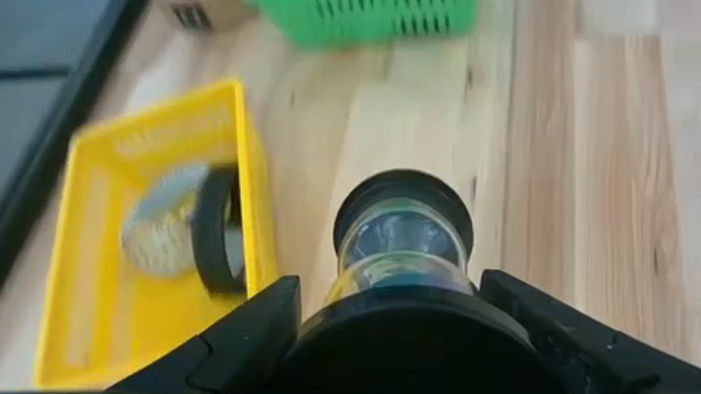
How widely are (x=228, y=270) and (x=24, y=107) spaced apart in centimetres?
218.4

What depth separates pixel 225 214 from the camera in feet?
0.82

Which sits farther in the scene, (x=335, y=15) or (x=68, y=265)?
(x=335, y=15)

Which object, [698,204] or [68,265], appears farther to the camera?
[68,265]

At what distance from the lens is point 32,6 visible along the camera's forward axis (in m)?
2.36

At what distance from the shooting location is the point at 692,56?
0.834 feet

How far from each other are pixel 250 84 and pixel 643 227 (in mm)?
264

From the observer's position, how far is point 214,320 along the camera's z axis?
261mm

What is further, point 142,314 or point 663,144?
point 142,314

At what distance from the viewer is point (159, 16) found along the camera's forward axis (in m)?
0.42

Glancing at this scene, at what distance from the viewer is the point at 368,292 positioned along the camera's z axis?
7.0cm

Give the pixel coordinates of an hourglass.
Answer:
(402, 235)

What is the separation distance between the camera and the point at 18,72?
2.11 metres

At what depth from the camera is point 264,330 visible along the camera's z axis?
2.96 inches

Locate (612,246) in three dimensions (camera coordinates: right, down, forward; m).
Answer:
(0.123, 0.023, 0.221)

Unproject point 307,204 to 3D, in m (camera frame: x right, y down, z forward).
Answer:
(-0.026, 0.005, 0.284)

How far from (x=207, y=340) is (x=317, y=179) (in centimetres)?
22.1

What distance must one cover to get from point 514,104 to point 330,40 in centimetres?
13.5
